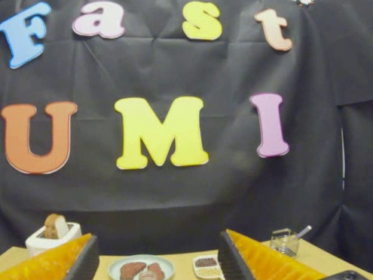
Which of the spot at (255, 19) and the white toaster at (53, 235) is at the greater distance from the camera? Format: JSON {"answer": "spot at (255, 19)"}
What's the depth to the small dish at (207, 268)? (Unit: cm) Format: JSON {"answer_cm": 67.1}
Does the camera see the plate at (114, 274) from a shorter distance than the spot at (338, 138)? Format: JSON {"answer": true}
